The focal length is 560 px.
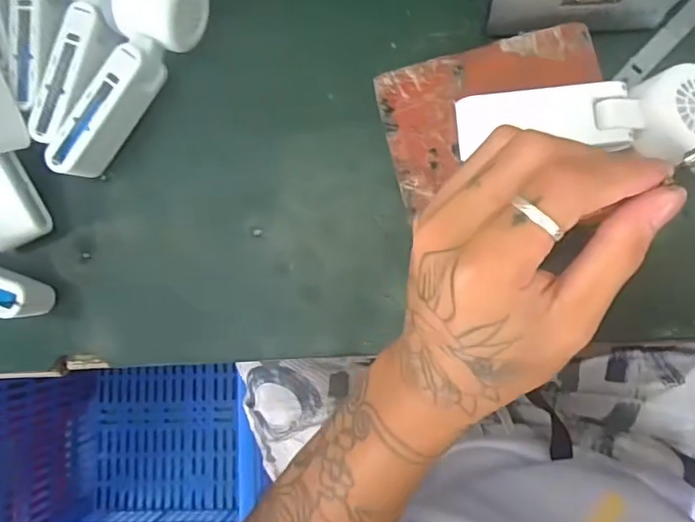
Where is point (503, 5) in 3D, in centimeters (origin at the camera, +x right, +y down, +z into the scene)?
(10.2, -16.7, 34.8)

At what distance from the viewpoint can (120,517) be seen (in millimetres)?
1127

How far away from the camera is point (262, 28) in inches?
16.64

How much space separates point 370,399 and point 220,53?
0.945 ft

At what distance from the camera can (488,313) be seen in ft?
0.652

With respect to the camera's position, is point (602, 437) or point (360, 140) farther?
point (602, 437)

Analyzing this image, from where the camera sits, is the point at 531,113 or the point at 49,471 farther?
the point at 49,471

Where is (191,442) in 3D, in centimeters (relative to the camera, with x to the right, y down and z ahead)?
(-30.9, 36.1, 118.6)

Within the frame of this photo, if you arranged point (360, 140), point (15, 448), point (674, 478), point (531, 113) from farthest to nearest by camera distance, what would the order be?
point (15, 448) → point (674, 478) → point (360, 140) → point (531, 113)

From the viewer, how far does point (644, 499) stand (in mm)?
381

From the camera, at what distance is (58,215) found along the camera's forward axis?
1.432 ft

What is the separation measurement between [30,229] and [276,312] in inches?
7.18

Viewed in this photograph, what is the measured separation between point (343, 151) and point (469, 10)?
0.460ft

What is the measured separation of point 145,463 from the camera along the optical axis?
1201 millimetres

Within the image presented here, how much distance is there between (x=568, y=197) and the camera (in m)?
0.191

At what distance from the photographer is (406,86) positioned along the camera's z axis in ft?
1.189

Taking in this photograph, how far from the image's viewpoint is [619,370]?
0.528 metres

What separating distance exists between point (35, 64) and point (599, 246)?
0.396 meters

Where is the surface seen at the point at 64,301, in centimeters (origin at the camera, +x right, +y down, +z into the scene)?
(-20.5, 2.8, 42.8)

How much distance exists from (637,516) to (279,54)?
40.9cm

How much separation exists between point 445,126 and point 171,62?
0.700ft

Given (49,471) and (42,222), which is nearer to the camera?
(42,222)

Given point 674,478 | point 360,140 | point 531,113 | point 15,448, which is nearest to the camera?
point 531,113
